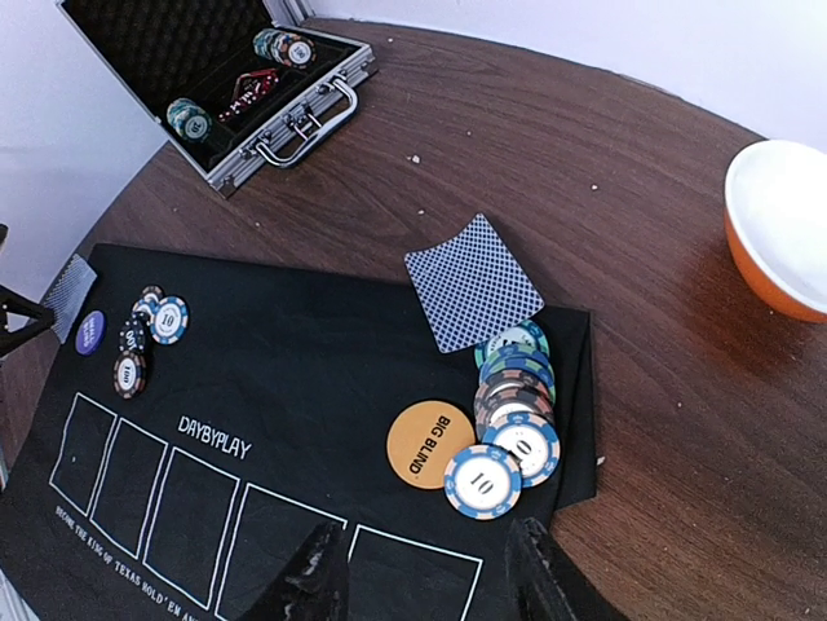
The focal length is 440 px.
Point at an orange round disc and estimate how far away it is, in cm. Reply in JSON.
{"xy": [432, 430], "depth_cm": 23.0}
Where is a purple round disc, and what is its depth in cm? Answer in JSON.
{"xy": [93, 326], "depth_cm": 34.9}
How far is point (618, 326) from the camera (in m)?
0.23
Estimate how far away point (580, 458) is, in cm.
20.5
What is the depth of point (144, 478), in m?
0.27
